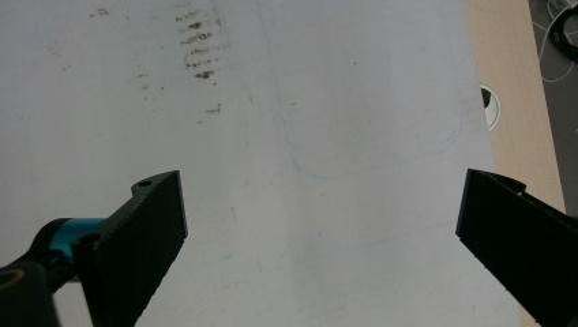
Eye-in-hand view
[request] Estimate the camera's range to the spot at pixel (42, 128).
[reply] 25.6 centimetres.
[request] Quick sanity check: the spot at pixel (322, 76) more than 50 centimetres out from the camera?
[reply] No.
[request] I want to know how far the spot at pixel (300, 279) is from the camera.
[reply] 28.1 centimetres.
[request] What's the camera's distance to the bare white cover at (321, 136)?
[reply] 28.1 centimetres.
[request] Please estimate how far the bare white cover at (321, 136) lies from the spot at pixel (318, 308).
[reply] 16.4 centimetres.
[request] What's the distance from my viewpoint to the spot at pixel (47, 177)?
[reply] 25.7 centimetres.
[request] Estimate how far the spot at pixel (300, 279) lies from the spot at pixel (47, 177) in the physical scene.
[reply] 24.5 centimetres.
